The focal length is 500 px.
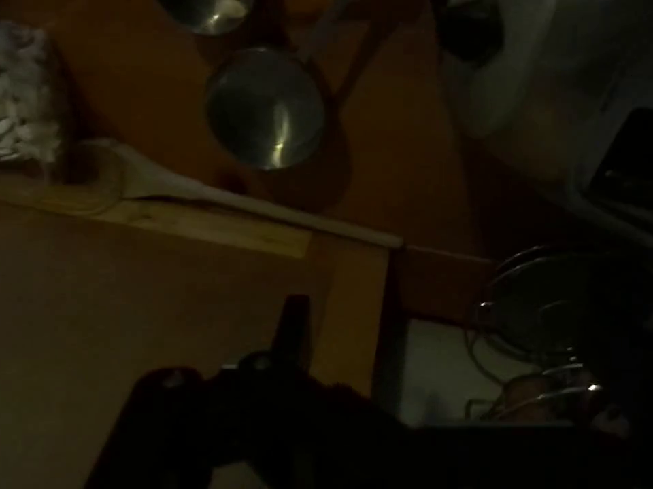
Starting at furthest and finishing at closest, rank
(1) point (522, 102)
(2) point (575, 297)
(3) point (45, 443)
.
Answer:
(2) point (575, 297) → (3) point (45, 443) → (1) point (522, 102)

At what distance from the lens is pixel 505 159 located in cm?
21.7

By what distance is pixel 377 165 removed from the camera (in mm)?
417

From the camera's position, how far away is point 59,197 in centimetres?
46.5

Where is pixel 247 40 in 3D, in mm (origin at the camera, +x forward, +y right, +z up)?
(371, -57, 150)

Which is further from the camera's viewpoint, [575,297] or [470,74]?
[575,297]

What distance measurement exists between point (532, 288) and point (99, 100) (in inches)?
16.10

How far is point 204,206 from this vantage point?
470 mm

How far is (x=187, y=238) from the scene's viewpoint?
17.61 inches

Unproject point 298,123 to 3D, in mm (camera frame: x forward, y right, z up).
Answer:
(364, -20, 88)

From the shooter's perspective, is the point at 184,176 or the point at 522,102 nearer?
the point at 522,102

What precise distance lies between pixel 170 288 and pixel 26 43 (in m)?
0.209

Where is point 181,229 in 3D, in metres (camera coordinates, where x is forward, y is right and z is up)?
(0.454, -0.129, 0.014)

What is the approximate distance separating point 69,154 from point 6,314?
0.148m

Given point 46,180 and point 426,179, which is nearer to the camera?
point 426,179

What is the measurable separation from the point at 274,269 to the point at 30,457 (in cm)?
20.6

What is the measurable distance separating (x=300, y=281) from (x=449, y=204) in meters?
0.143

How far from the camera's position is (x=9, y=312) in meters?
0.376

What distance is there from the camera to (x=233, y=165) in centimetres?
45.1

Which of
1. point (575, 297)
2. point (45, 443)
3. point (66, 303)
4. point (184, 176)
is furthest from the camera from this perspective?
point (184, 176)

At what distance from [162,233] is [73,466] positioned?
20.6 cm

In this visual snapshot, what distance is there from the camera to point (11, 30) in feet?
1.259

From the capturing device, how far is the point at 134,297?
393 mm
